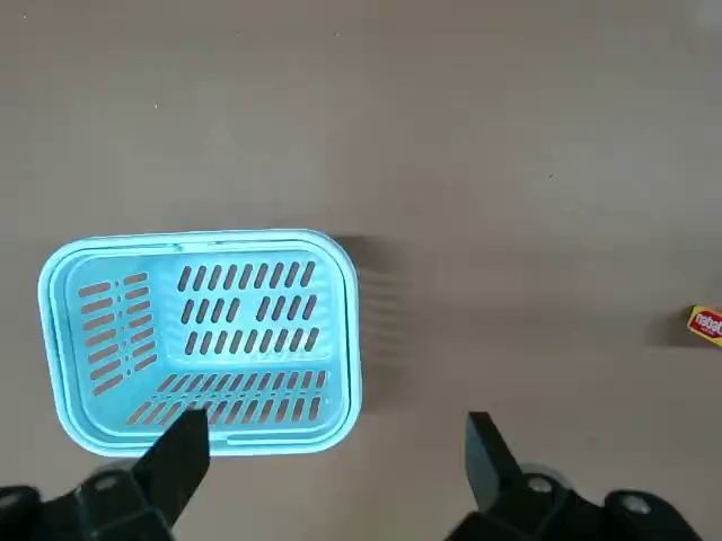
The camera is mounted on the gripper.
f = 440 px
Q: Quick one: depth of the basket @ <69, 339>?
A: Approximately 18.1in.
Q: Length of the straight line joining point <573, 89> and the basket @ <69, 339>?
A: Approximately 26.5in.
Q: What distance separates point <690, 117> from the camera?
A: Approximately 22.4in.
Q: I'm wondering how far point <690, 117> is from point <540, 372>.
A: Approximately 15.5in.
Q: Estimate the true distance between point <64, 70> and point <378, 308>.
A: Approximately 20.8in.
